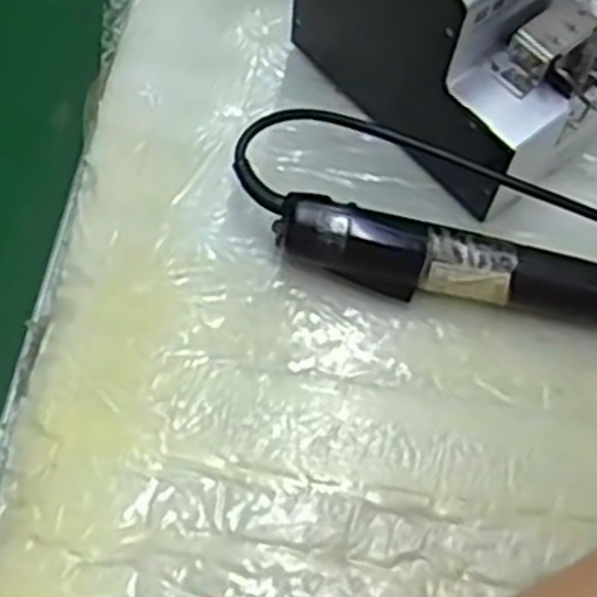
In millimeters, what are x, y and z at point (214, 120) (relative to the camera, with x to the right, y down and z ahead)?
(-54, -115, 575)

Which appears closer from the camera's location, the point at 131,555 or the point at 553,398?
the point at 131,555

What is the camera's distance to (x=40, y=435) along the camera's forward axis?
0.47 meters

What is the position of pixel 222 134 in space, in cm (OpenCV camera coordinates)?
(-4.9, -10.6, 57.1)

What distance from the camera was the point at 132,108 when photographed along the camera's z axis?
0.57 meters

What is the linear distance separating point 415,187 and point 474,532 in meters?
0.21

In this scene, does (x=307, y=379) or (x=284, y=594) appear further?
(x=307, y=379)

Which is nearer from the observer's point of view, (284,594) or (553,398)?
(284,594)

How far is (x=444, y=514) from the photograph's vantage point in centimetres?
46.9

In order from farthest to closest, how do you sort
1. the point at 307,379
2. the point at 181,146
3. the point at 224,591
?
the point at 181,146, the point at 307,379, the point at 224,591

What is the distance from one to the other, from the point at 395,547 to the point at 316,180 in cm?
22.3

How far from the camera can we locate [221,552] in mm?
456

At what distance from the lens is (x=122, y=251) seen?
1.729ft

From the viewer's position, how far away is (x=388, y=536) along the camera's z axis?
1.520 feet

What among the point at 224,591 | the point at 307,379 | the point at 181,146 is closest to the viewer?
the point at 224,591

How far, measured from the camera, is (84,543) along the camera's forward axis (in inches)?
17.81

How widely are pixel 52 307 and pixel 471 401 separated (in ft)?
0.79

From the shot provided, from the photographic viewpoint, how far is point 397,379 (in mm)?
497

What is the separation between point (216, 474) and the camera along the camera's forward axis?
0.47 metres

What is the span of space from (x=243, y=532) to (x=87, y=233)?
19.6 centimetres

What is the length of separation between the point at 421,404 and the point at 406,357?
1.08 inches

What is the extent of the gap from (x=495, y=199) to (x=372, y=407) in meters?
0.15

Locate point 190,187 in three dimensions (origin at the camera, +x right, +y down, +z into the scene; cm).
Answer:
(-6.6, -6.8, 54.8)
